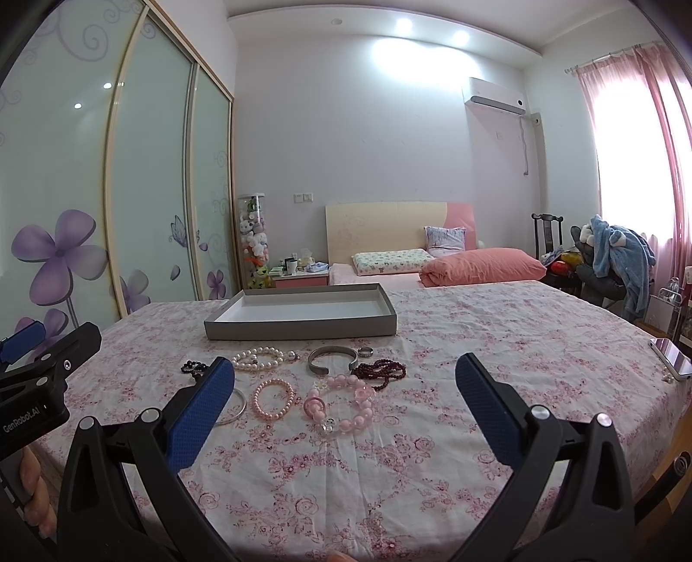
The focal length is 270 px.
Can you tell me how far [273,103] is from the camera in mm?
2150

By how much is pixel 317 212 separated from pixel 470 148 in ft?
5.842

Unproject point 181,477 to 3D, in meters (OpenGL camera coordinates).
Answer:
(-0.140, -0.167, -0.148)

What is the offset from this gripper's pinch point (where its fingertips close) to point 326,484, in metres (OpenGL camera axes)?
(-0.016, -0.121, -0.032)

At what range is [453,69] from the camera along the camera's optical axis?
2.132 meters

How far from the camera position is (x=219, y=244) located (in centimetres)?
202.7

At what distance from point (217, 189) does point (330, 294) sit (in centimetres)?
190.9

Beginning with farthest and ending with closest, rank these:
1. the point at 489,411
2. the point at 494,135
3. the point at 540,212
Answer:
the point at 540,212, the point at 494,135, the point at 489,411

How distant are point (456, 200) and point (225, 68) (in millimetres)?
2681

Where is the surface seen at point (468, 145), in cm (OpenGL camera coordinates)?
(131.1, 144.4, -237.0)

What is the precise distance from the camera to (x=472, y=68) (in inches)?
83.56

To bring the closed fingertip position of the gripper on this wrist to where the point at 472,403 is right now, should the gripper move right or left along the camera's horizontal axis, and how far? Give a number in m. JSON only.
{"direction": "right", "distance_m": 0.046}

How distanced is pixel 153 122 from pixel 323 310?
145.2cm

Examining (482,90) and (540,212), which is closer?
(482,90)

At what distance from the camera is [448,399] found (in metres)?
0.253

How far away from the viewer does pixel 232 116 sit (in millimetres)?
2141

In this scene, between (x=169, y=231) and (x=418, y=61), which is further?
(x=418, y=61)

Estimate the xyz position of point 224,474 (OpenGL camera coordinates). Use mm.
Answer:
(-101, -162, -163)

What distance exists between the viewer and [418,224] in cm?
244.6

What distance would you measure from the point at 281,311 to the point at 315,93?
2.508 m

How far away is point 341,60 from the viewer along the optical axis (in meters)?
2.075

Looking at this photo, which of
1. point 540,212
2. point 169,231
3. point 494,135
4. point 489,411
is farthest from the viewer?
point 540,212

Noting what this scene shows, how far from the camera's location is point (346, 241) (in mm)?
2435

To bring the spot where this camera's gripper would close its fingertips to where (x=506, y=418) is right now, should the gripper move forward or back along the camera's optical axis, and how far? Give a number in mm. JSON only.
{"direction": "back", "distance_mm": 68}

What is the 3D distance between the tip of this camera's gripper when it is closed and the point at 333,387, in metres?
0.190

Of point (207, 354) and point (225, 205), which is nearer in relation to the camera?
point (207, 354)

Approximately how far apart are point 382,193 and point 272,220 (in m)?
1.077
